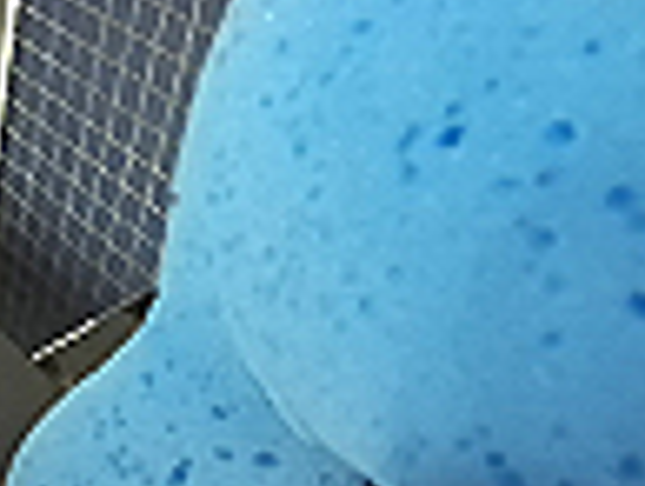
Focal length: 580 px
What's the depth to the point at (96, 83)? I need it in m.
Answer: 0.846 m
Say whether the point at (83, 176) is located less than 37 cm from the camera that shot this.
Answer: no
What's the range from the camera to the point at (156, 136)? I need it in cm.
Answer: 80.2 cm
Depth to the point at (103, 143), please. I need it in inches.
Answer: 34.1 in
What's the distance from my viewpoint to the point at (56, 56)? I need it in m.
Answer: 0.885 m
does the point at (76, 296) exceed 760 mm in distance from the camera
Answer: yes
